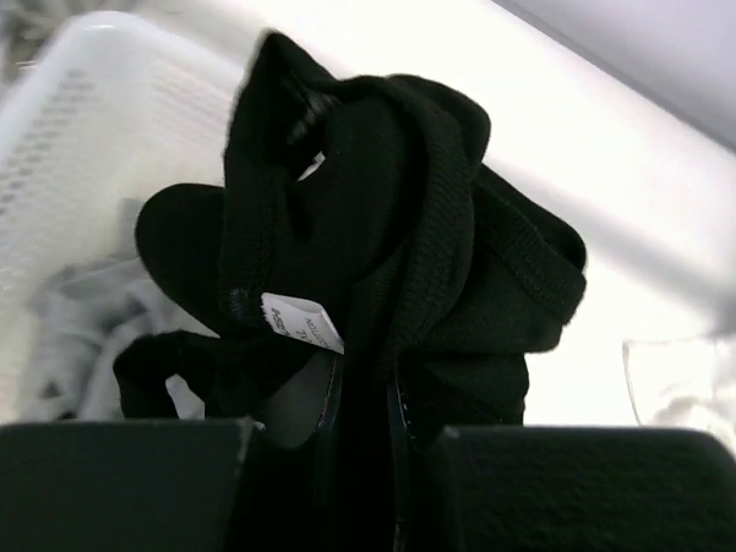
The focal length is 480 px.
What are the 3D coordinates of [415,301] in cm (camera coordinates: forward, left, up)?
(11.1, -1.1, -0.6)

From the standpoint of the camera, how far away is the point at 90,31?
32.4cm

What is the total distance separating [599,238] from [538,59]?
9.00 inches

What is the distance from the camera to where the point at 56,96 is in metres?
0.320

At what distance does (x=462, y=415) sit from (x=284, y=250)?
7.5 cm

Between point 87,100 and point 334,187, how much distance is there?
31.4 cm

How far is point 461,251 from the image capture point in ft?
0.386

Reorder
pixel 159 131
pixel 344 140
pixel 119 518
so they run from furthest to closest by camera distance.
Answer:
pixel 159 131
pixel 344 140
pixel 119 518

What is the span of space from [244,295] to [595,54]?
0.648 meters

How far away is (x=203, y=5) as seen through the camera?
0.462 metres

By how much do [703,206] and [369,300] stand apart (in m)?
0.683

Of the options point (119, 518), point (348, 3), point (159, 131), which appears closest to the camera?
point (119, 518)

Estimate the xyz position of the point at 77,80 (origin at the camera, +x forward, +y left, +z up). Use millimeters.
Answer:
(332, 201, 135)

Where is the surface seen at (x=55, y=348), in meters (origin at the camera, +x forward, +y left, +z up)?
(0.356, 0.232, -0.054)

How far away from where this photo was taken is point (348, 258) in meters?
0.124

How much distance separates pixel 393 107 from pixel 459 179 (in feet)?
0.085

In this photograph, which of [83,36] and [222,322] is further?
[83,36]

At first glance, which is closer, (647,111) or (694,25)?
(694,25)

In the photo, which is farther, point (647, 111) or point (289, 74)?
point (647, 111)

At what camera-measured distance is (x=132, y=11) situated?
439 mm

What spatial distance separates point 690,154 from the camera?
2.073ft

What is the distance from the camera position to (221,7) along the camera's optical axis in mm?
467

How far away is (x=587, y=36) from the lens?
598 millimetres
